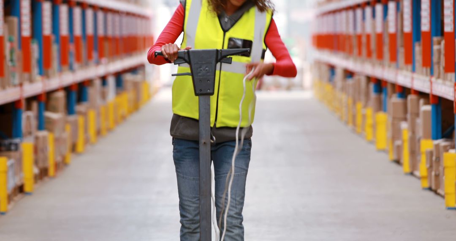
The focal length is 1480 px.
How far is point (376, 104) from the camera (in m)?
20.14
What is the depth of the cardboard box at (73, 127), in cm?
1878.2
